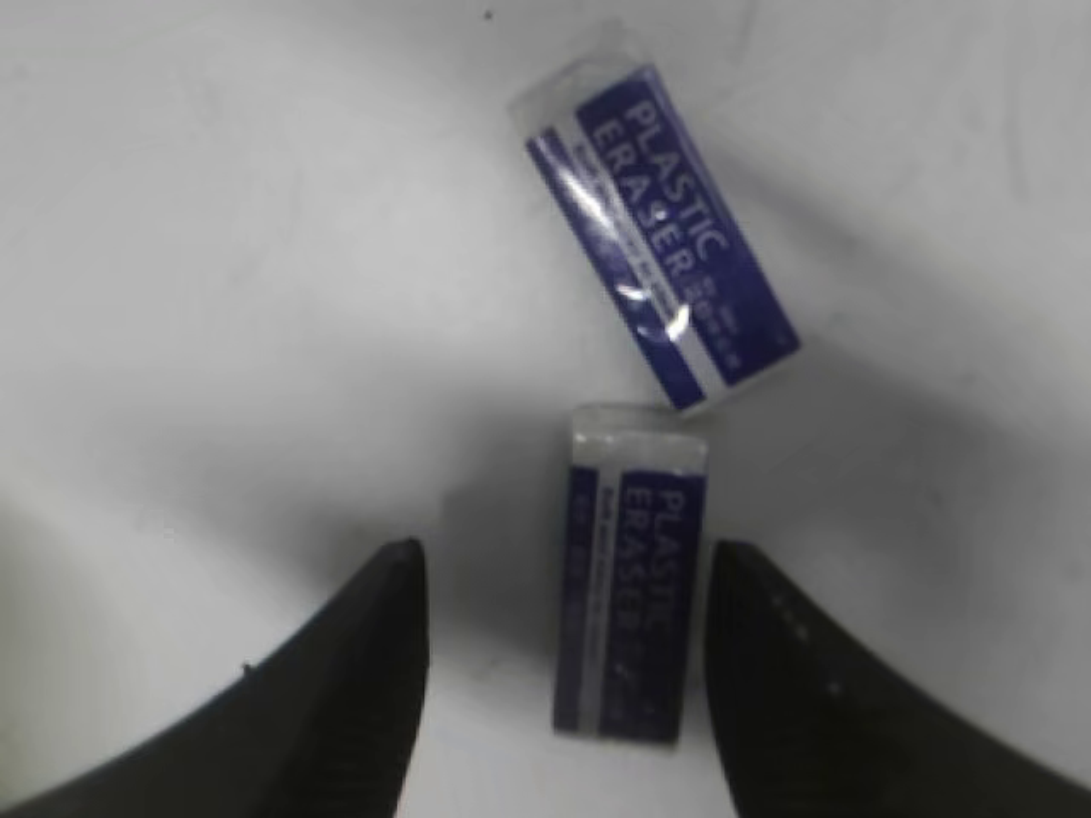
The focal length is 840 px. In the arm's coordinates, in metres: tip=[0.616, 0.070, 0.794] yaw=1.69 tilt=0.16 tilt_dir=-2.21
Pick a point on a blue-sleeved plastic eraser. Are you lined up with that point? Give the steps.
Blue-sleeved plastic eraser: at (631, 588)
Going straight down, the gripper lands at: (569, 601)
Gap right in the picture: about 0.009 m
Gap up in the picture: about 0.003 m
Picture right, in the arm's axes = (cos(yaw), sin(yaw)) = (cos(1.69), sin(1.69)) = (-0.119, 0.993)
Picture up, in the arm's axes = (-sin(yaw), cos(yaw)) = (-0.993, -0.119)
Move = gap right * picture right + gap up * picture up = 0.009 * (-0.119, 0.993) + 0.003 * (-0.993, -0.119) = (-0.004, 0.009) m
Target = tip + move = (0.616, 0.070) + (-0.004, 0.009) = (0.612, 0.079) m
Distance to move = sqrt((-0.004)^2 + 0.009^2) = 0.010 m
Lined up (within 0.02 m)? 0.010 < 0.02, so yes
